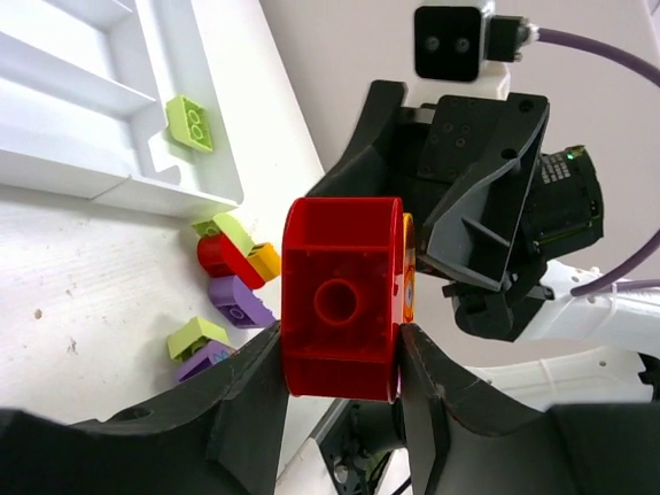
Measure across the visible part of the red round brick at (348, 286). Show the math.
Real size ≈ 6.1 cm
Edge pixels: (348, 198), (348, 397)
Apparent size = 397 − 198 = 199 px
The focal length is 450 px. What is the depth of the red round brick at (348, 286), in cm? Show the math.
Depth = focal length × real size / apparent size = 450 × 6.1 / 199 = 13.8 cm
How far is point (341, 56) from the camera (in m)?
0.775
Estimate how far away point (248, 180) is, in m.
0.532
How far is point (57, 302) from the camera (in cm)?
27.1
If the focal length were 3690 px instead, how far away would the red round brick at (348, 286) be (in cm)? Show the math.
Depth = focal length × real size / apparent size = 3690 × 6.1 / 199 = 113.1 cm
